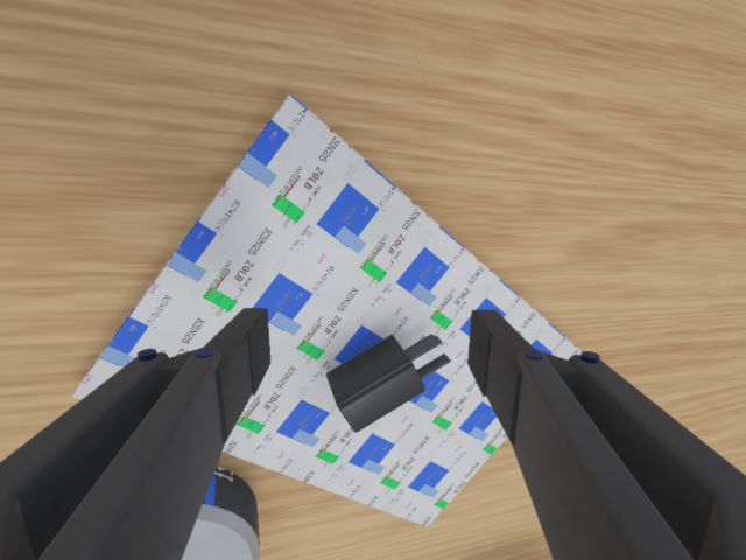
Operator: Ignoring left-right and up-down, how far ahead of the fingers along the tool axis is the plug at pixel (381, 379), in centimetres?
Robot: 2.6 centimetres
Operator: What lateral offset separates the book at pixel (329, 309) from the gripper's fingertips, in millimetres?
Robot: 20 millimetres left
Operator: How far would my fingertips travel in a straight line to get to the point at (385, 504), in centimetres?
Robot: 16.2 centimetres
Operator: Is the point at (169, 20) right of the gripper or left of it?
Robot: left
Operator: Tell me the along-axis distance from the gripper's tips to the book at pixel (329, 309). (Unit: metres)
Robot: 0.045 metres
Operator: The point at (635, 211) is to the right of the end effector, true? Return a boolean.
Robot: true
